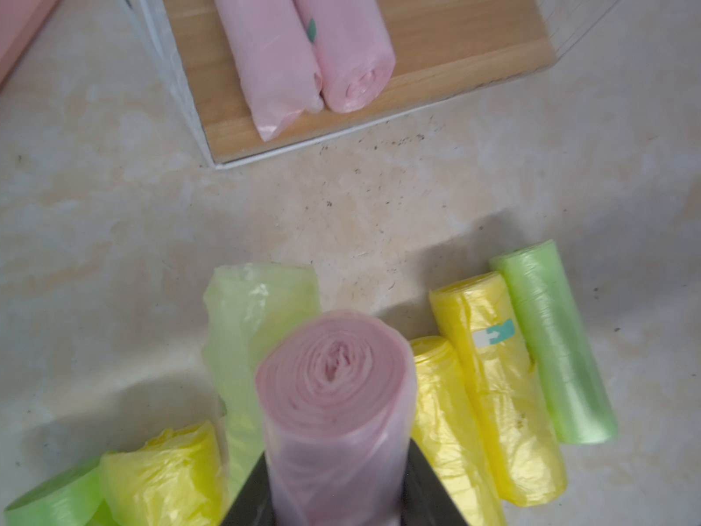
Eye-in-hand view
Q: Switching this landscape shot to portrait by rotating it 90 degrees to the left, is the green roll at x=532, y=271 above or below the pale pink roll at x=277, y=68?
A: Above.
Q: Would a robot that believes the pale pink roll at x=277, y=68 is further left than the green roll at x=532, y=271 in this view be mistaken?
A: No.
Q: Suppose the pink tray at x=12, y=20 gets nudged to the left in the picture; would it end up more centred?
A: No.
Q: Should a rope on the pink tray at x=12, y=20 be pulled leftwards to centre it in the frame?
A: No.
